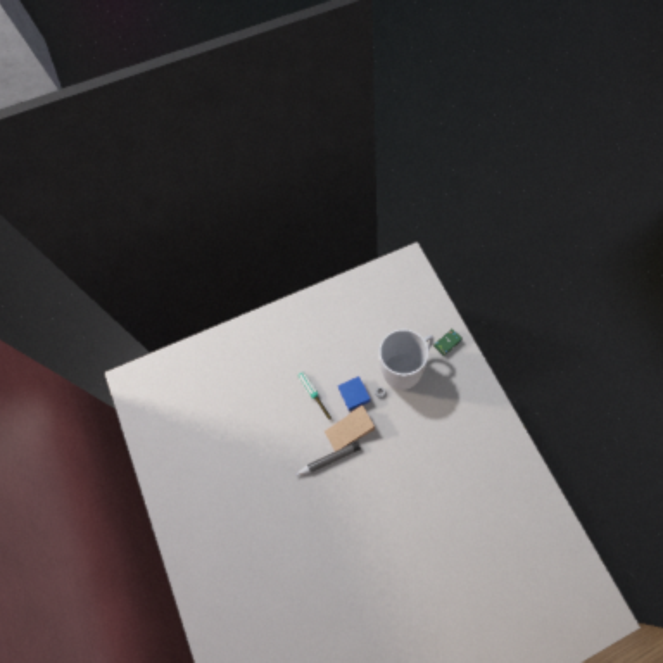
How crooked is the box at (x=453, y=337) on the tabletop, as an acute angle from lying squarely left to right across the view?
40°
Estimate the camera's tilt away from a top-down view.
23°
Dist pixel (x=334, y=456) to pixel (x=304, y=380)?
165 mm
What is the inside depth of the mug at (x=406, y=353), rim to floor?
115 mm
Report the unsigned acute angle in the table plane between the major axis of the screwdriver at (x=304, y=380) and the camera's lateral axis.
58°
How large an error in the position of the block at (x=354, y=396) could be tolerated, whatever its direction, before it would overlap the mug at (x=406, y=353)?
43 mm
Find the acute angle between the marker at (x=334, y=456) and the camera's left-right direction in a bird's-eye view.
23°
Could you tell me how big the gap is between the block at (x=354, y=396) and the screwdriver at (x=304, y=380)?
35 mm
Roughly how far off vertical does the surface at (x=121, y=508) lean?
0°
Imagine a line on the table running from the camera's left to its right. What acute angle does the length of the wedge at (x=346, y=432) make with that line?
27°
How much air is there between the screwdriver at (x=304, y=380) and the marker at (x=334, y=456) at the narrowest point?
62 mm
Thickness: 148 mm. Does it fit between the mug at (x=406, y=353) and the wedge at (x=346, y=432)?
no
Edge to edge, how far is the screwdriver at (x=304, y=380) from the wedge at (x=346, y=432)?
13 mm
